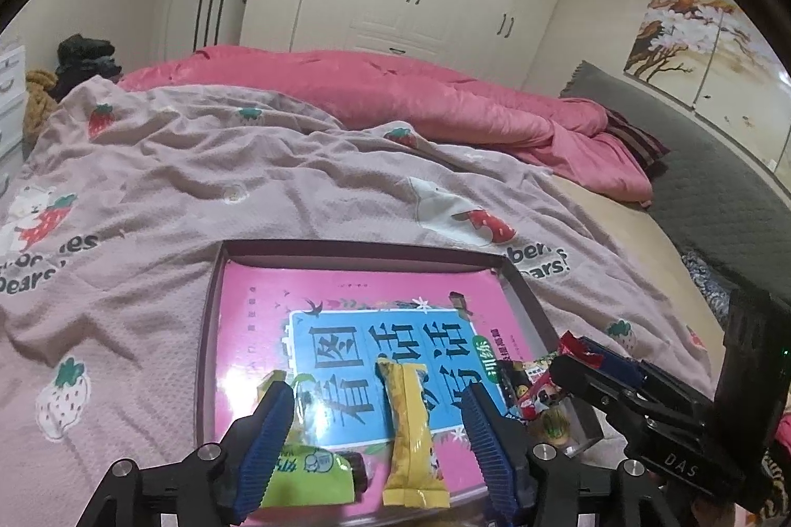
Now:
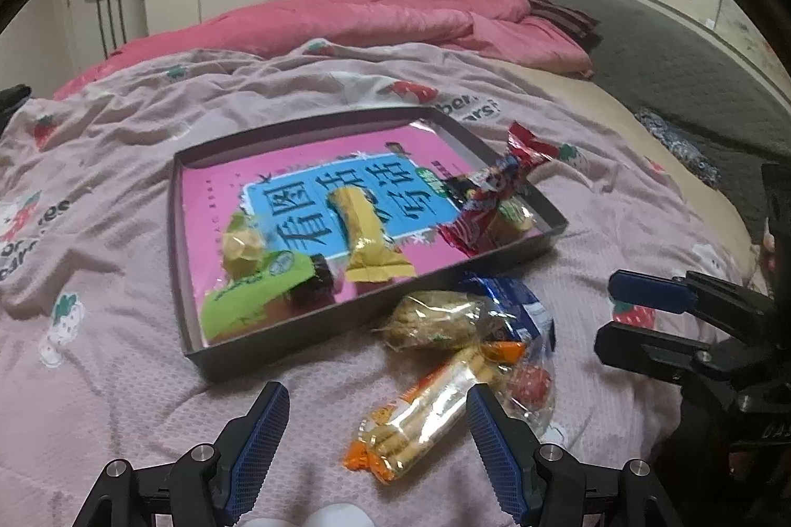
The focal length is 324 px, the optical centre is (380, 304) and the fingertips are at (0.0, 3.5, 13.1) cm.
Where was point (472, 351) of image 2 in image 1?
out of view
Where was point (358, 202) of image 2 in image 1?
[410, 386]
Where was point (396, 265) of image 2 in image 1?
[433, 491]
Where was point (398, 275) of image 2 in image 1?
[432, 505]
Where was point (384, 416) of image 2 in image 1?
out of view
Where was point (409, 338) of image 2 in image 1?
out of view
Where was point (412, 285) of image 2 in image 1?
[442, 514]
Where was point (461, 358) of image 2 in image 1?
out of view
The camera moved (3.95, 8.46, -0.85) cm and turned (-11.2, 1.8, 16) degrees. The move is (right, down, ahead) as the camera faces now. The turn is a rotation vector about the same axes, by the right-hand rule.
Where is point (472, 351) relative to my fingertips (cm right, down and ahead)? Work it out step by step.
In image 1: out of view, so can't triangulate
Estimated depth ≈ 16.3 cm
Right of the camera ≈ 4.8 cm
Down from the camera ≈ 2.5 cm
From the fingertips = (right, down, depth) - fingertips = (4.8, 2.5, 16.3) - (0.0, 3.5, 13.1) = (4.8, -1.0, 3.2) cm
Would closing now pinch that exact spot? no
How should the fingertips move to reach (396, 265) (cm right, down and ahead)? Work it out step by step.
In image 1: (433, 491)
Lens distortion: too large to triangulate
Estimated depth ≈ 18.7 cm
Right of the camera = (x - centre x) * depth / focal length = (396 - 380) * 18.7 / 324 = 0.9 cm
Down from the camera = (y - centre y) * depth / focal length = (265 - 304) * 18.7 / 324 = -2.3 cm
From the fingertips = (right, down, depth) - fingertips = (0.9, -2.3, 18.7) - (0.0, 3.5, 13.1) = (0.9, -5.8, 5.6) cm
Would closing now pinch that exact spot? no
